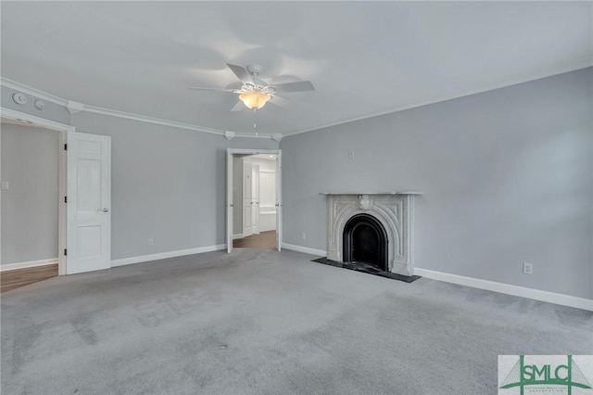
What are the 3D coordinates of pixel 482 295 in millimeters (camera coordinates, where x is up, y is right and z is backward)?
(-1151, 2187, -3301)

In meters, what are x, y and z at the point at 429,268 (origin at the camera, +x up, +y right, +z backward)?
(-1.01, 1.90, -4.01)

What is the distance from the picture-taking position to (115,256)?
179 inches

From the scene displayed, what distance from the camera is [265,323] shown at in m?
2.57

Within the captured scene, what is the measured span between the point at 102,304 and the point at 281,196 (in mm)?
3681

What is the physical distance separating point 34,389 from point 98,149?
11.6 ft

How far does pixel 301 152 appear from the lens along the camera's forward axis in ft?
19.0

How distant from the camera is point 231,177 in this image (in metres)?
5.63

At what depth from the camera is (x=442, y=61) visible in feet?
9.26

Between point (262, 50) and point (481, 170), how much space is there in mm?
2994

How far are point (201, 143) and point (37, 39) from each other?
319 cm

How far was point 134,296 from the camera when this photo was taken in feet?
10.6

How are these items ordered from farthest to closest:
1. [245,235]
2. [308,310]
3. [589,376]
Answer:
[245,235] → [308,310] → [589,376]

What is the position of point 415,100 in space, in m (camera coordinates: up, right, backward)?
(1.37, 1.68, -3.96)

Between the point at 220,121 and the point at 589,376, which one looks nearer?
the point at 589,376

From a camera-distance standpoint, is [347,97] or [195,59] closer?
[195,59]

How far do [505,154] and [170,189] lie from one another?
203 inches

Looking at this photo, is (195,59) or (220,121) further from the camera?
(220,121)

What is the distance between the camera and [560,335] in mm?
2361

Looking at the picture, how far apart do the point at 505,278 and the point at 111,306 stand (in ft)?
14.7

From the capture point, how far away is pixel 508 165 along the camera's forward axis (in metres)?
3.35

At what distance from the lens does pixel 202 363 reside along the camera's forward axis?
1963mm

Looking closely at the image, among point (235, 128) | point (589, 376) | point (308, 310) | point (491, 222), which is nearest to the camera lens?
point (589, 376)
